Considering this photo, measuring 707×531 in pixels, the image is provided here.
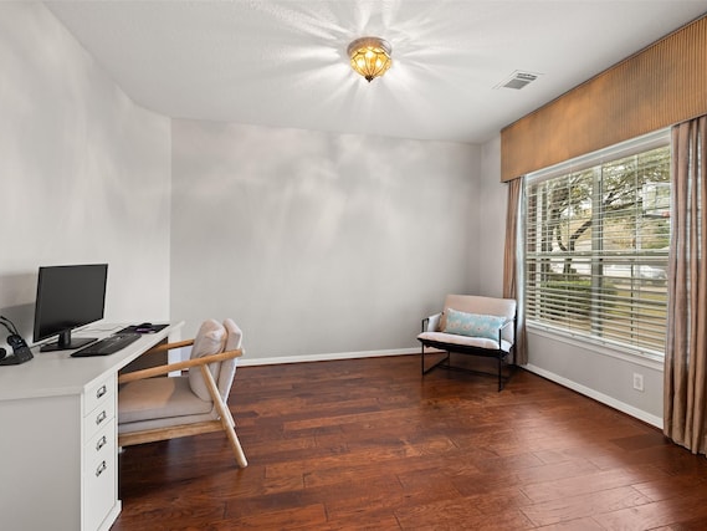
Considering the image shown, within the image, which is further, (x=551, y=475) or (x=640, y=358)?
(x=640, y=358)

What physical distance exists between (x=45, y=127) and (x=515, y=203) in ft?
13.5

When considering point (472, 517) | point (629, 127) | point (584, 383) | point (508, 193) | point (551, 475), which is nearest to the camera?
point (472, 517)

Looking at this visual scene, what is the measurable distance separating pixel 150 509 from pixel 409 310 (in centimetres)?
335

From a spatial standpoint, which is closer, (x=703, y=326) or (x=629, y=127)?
(x=703, y=326)

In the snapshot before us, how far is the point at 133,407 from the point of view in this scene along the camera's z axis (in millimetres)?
2041

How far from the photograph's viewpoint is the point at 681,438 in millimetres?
2387

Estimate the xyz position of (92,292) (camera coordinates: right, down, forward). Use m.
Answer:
(-1.64, 0.17, 2.37)

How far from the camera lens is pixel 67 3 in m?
2.21

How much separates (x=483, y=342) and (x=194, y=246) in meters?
3.18

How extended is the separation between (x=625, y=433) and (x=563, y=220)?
1942 millimetres

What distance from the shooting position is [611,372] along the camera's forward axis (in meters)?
3.04

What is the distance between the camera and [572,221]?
139 inches

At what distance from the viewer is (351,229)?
176 inches

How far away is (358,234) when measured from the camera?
4488 mm

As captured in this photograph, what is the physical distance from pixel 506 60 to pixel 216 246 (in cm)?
328

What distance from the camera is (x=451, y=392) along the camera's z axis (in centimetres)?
340

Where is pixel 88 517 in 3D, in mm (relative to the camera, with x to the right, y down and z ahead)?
(-1076, 1027, 1536)

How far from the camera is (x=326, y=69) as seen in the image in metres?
2.94

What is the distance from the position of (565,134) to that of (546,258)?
1.23m

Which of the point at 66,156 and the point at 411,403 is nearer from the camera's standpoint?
the point at 66,156

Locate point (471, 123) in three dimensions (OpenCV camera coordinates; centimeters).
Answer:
(131, -156, 409)

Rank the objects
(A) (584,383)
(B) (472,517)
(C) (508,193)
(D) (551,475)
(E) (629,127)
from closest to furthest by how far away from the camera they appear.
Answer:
(B) (472,517) → (D) (551,475) → (E) (629,127) → (A) (584,383) → (C) (508,193)
